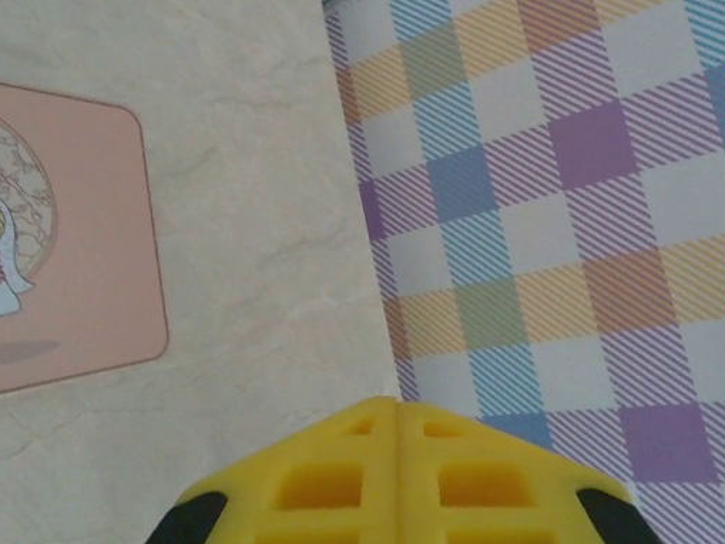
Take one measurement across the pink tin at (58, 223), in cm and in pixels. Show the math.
Real span ≈ 17.3 cm
Opposite edges: (58, 94), (58, 379)
Apparent span = 379 − 94 = 285 px
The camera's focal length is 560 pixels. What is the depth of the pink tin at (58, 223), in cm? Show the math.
Depth = focal length × real span / apparent span = 560 × 17.3 / 285 = 34.0 cm
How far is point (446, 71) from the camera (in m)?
0.76
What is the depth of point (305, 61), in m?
0.72
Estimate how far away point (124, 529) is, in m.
0.40
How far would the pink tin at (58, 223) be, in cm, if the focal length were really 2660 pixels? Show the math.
Depth = focal length × real span / apparent span = 2660 × 17.3 / 285 = 161.5 cm
